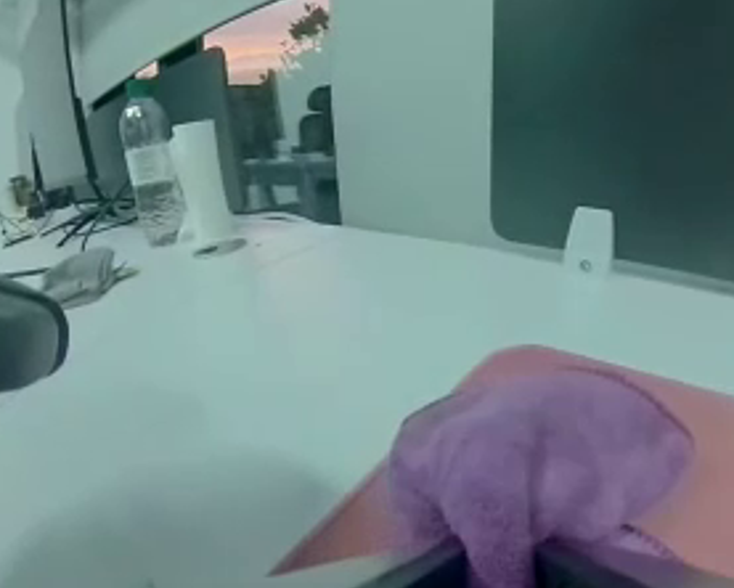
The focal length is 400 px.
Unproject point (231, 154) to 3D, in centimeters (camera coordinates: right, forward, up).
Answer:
(-19.7, 58.7, 19.5)

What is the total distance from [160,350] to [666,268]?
392 mm

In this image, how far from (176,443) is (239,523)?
0.068 metres

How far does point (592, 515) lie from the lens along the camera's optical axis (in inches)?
3.45

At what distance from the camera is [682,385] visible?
15.6cm

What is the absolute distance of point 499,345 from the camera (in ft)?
0.734

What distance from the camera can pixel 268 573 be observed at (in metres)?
0.122

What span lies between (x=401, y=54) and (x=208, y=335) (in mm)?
583

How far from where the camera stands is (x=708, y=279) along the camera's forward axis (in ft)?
0.789

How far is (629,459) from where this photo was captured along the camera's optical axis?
9.5 centimetres

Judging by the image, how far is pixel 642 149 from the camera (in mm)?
241

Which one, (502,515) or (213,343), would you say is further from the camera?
(213,343)

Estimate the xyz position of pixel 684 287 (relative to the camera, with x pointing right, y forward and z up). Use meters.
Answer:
(0.255, 0.258, 0.011)

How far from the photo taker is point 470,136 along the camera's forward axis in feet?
2.023

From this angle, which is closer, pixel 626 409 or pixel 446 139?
pixel 626 409

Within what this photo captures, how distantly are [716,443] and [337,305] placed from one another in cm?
26.0

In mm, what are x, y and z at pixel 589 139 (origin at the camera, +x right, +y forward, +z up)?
(162, 267, 126)

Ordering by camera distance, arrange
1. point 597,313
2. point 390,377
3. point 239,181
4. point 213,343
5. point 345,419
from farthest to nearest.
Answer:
point 239,181
point 213,343
point 597,313
point 390,377
point 345,419

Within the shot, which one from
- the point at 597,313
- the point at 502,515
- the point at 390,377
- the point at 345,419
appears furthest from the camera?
the point at 597,313

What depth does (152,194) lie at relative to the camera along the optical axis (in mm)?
545

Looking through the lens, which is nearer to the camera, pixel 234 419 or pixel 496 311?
pixel 234 419

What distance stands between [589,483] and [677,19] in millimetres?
303

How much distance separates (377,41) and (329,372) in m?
0.662
